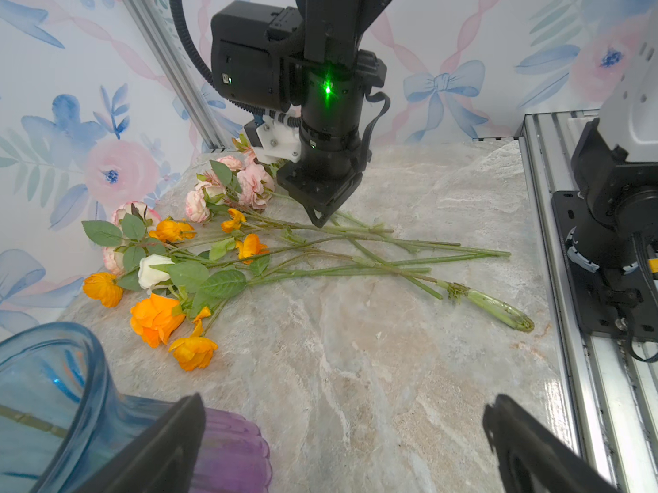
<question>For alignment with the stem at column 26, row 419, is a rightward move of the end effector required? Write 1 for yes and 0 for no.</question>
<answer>0</answer>
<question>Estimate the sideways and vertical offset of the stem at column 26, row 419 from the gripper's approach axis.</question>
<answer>17.4 centimetres to the left and 6.7 centimetres down</answer>
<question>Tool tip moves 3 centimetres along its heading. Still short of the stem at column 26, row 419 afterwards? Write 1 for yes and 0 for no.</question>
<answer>1</answer>
